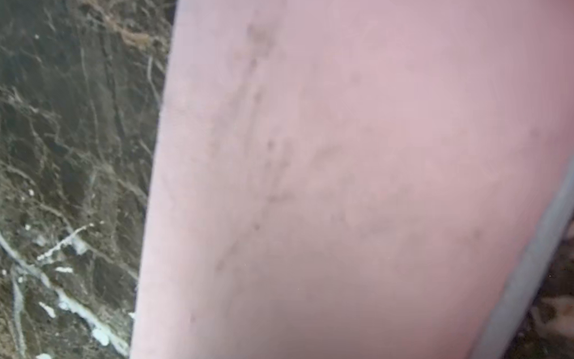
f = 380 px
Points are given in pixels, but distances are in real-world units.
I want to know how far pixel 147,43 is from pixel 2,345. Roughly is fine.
146 mm

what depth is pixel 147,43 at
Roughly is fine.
136 mm

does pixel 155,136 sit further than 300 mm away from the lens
no

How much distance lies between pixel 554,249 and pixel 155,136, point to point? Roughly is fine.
125 mm

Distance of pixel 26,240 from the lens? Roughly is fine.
165 mm

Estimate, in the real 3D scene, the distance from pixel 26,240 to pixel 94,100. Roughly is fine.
66 mm

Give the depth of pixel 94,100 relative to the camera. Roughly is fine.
146 mm

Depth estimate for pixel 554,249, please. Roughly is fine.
88 mm

